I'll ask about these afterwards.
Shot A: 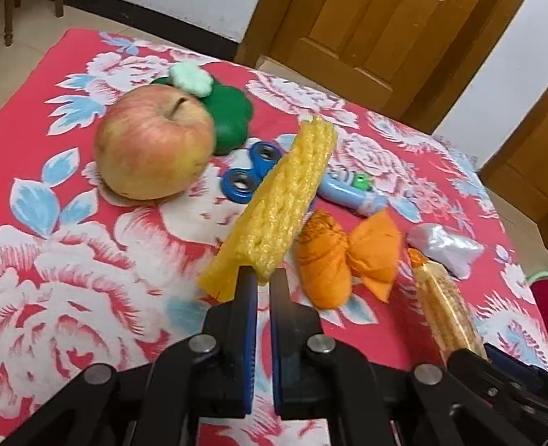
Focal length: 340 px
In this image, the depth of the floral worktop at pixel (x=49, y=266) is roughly 6.3 in.
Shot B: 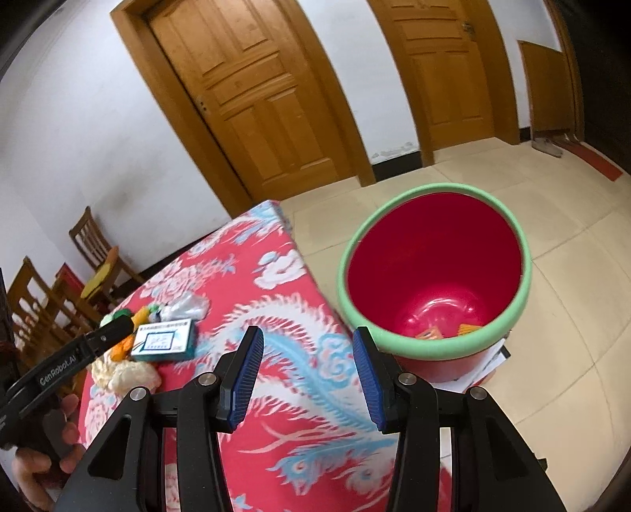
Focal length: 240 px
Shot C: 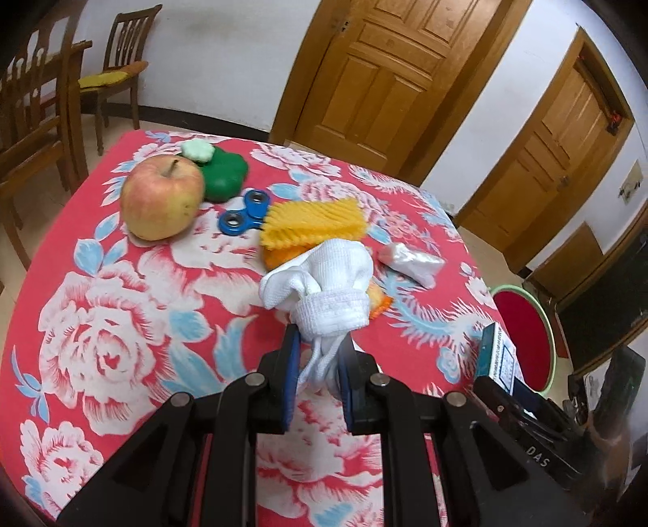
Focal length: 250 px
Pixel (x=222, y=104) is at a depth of 47.2 in.
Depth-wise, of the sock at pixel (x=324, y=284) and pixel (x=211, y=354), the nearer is the sock at pixel (x=324, y=284).
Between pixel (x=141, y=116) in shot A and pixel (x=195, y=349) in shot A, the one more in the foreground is pixel (x=195, y=349) in shot A.
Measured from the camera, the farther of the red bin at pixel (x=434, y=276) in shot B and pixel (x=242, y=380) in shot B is the red bin at pixel (x=434, y=276) in shot B.
